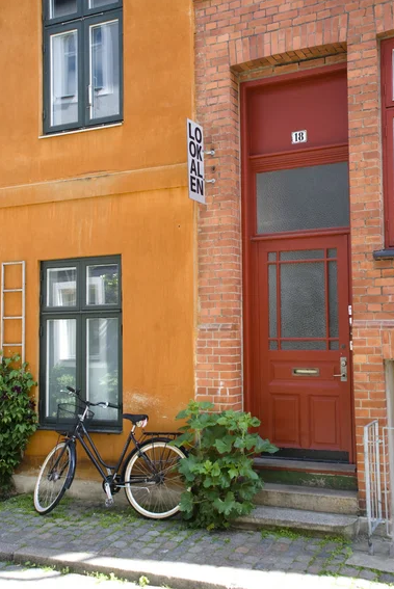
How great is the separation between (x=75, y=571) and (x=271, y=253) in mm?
3642

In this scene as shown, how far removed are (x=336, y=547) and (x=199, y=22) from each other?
18.0ft

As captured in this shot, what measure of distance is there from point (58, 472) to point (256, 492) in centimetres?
223

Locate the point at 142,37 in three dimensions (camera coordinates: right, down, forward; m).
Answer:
(-0.61, -2.90, 7.63)

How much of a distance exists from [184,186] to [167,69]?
135 cm

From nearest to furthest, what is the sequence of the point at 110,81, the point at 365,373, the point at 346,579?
the point at 346,579
the point at 365,373
the point at 110,81

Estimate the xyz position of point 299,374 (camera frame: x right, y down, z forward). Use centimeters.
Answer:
(107, 83, 702)

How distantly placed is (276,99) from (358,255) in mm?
2048

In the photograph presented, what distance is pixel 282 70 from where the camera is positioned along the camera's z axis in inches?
280

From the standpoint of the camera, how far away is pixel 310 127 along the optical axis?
278 inches

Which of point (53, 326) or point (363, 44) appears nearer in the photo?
point (363, 44)

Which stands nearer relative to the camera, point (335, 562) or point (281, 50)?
point (335, 562)

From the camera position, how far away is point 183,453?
22.3 ft

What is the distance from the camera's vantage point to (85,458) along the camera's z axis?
7.68 metres

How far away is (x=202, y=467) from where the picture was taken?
6257 mm

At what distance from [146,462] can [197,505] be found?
0.77 meters

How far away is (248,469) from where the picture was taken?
6284 mm

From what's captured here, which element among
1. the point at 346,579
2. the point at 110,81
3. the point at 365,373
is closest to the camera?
the point at 346,579

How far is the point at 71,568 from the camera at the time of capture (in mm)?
5701

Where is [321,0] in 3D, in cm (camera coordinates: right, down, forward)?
(123, -289, 664)

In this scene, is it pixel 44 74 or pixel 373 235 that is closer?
pixel 373 235

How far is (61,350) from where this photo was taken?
819 cm

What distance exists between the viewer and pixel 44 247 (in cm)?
818
